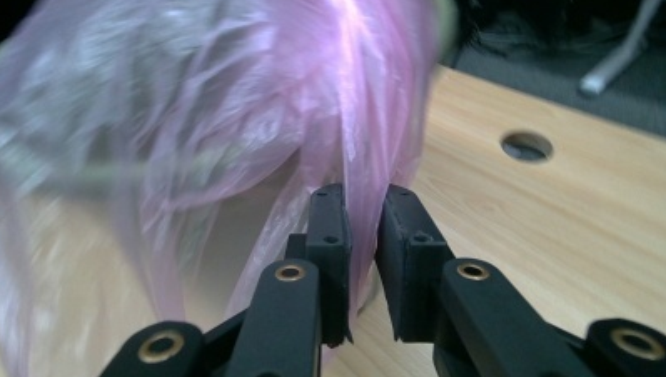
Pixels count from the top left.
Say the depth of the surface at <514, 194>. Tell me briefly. 32.9 centimeters or so.
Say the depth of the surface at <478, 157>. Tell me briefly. 36.5 centimeters or so.
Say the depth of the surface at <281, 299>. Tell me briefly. 6.1 centimeters or so.
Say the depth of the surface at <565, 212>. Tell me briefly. 30.9 centimeters or so.
